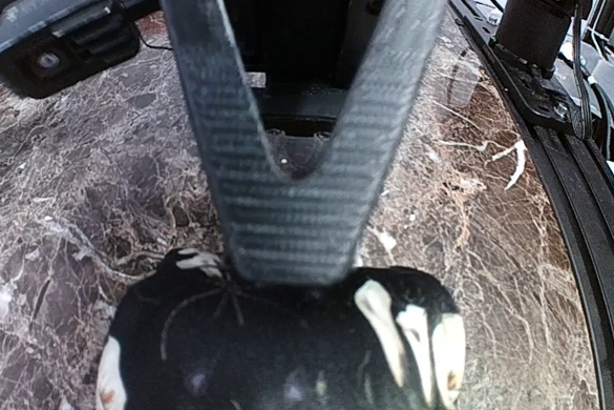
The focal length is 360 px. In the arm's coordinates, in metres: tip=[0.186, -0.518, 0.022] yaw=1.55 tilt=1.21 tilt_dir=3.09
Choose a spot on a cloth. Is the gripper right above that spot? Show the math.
Cloth: pixel (207, 346)
Spot straight below the gripper: (277, 362)
Offset right in the image ≈ -0.014 m
Offset up in the image ≈ -0.011 m, ignoring height (the point only appears above the landing spot because of the viewpoint)
Image right, in the arm's axes = (cos(yaw), sin(yaw)) = (cos(1.55), sin(1.55)) = (0.021, 1.000)
Image up, in the arm's axes = (-sin(yaw), cos(yaw)) = (-1.000, 0.021)
Move = offset right × image right + offset up × image up = -0.014 × (0.021, 1.000) + (-0.011) × (-1.000, 0.021) = (0.011, -0.014) m
Goal = tip + move = (0.186, -0.518) + (0.011, -0.014) = (0.197, -0.532) m
Distance to move = √(0.011² + (-0.014)²) = 0.018 m
Lined up (within 0.02 m)? 0.018 < 0.02, so yes
